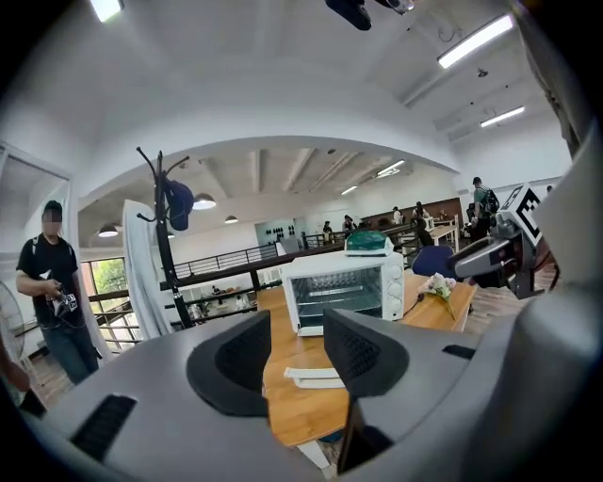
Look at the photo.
Input: Does the gap between the lens and the surface at column 301, row 359 exceed 0.2 meters? Format: JSON
Output: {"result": true}
Input: Give a pixel on the oven, and its distance along the optical axis in m. Format: JSON
Output: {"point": [344, 287], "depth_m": 0.662}
Input: Which is closest to the camera between the surface at column 325, row 136 and the surface at column 309, row 371? Format: JSON
Output: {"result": "surface at column 309, row 371"}
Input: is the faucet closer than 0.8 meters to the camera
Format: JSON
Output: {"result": null}
